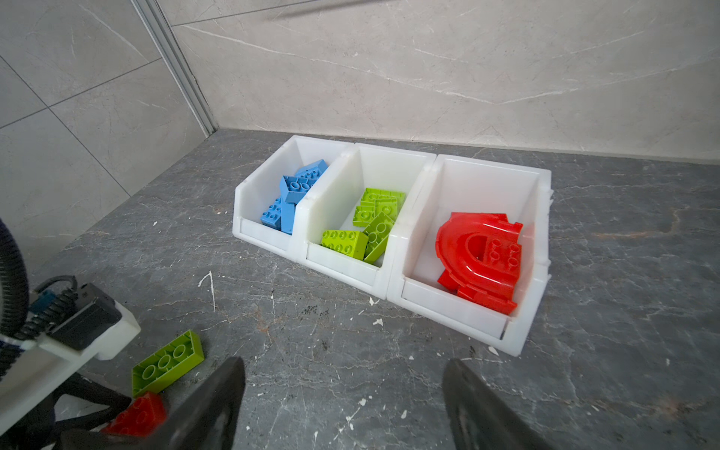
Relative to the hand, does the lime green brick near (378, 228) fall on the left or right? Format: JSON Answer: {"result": "right"}
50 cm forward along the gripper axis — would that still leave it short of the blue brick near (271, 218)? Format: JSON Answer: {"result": false}
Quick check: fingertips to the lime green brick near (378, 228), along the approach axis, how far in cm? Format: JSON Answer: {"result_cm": 22.1}
